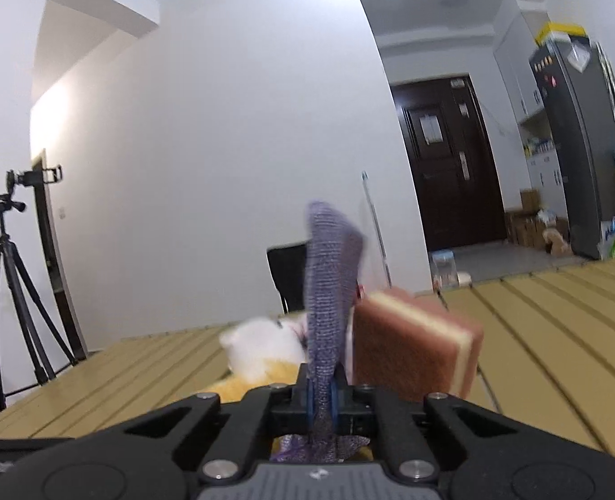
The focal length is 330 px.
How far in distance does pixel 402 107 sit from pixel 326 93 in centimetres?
246.3

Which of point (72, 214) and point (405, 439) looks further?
point (72, 214)

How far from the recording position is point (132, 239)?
2.128 metres

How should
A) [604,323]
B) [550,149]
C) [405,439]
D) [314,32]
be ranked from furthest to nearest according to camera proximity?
[550,149], [314,32], [604,323], [405,439]

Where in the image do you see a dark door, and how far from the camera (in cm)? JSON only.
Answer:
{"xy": [450, 166], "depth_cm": 368.2}

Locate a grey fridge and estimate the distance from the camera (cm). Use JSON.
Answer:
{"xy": [585, 148], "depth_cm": 176.1}

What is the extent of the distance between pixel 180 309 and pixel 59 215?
1.579m

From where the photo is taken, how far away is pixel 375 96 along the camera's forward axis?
1.657 m

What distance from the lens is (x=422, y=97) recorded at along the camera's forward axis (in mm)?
3669

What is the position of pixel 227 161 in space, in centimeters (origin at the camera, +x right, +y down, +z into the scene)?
(-47.0, -53.1, 189.1)

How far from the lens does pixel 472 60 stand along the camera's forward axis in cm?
341.1

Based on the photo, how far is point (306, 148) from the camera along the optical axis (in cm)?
177.8

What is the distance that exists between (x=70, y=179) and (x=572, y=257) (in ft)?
14.238

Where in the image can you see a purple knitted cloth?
(331, 292)

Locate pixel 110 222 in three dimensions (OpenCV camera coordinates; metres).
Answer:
(-1.459, -0.244, 2.171)

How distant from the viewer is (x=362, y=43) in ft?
5.337

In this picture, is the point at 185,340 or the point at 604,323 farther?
the point at 185,340

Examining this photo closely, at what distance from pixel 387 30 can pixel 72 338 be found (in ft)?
16.308

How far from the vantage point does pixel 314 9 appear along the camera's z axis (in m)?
1.656

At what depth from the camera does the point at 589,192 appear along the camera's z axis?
185.4cm
